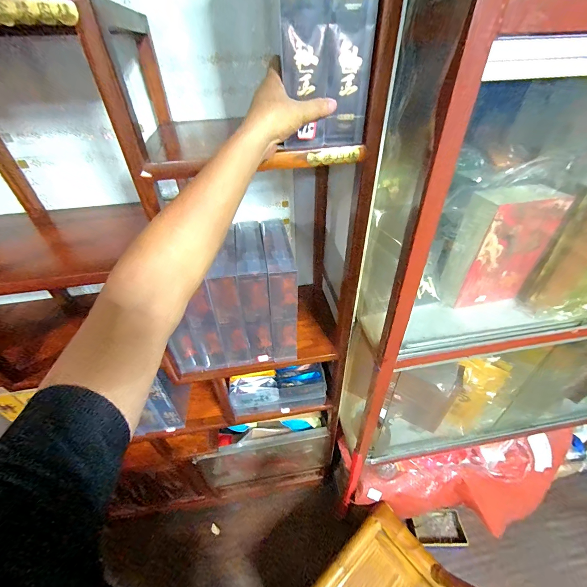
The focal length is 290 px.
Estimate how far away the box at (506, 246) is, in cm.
61.6
